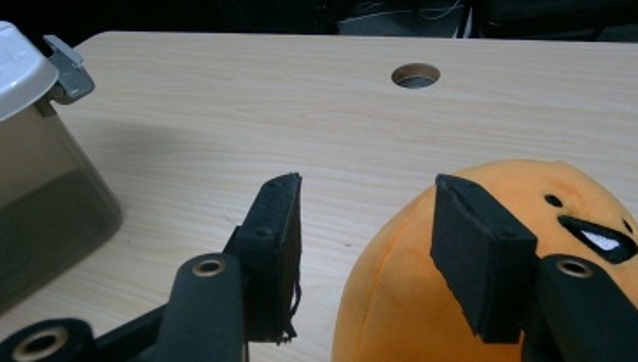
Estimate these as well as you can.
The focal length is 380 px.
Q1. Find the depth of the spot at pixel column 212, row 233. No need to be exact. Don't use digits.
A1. twenty-nine centimetres

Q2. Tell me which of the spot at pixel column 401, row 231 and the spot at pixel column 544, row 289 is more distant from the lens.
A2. the spot at pixel column 401, row 231

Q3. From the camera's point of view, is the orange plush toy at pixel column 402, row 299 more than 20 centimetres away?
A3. no

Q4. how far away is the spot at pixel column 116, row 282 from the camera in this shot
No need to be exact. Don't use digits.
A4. twenty-seven centimetres

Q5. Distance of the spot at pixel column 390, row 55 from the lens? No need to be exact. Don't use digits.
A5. forty-three centimetres

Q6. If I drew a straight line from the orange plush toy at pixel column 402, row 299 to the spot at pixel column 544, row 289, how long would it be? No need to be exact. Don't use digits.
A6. four centimetres

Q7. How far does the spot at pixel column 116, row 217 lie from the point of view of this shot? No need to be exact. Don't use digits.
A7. thirty centimetres

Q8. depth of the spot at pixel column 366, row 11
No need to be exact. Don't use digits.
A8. two hundred centimetres

